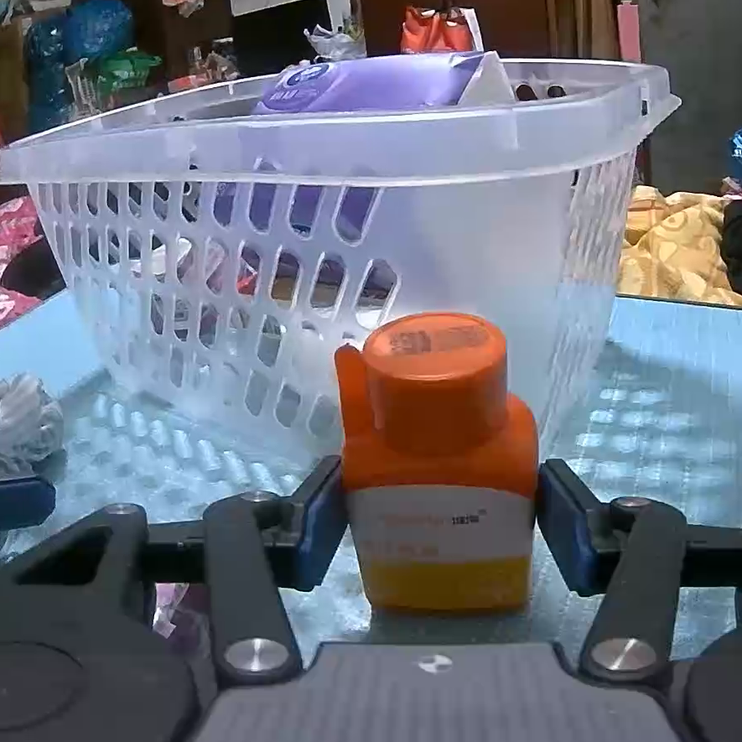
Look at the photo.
Which of the purple package or the orange-capped bottle at (440, 445) could the wrist camera touch with a longer straight move?
A: the purple package B: the orange-capped bottle
-> A
Judging sizes from this photo as if everything were the same distance away, would you underestimate or overestimate the size of the purple package relative to the orange-capped bottle at (440, 445)?
A: overestimate B: underestimate
-> B
